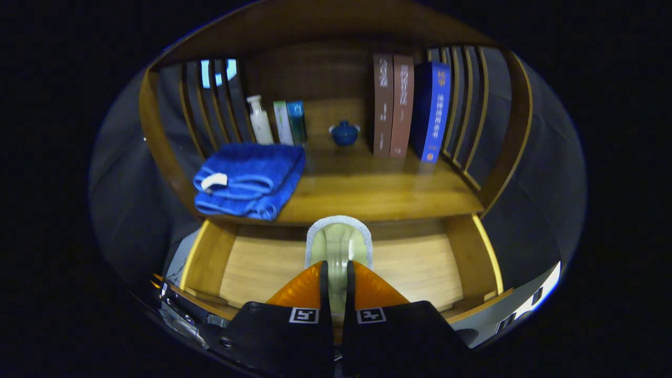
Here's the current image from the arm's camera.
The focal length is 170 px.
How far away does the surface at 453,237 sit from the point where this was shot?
11.5 in
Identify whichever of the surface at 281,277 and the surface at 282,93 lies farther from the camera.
the surface at 282,93
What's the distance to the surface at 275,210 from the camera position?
9.1 in
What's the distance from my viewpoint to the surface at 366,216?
9.4 in
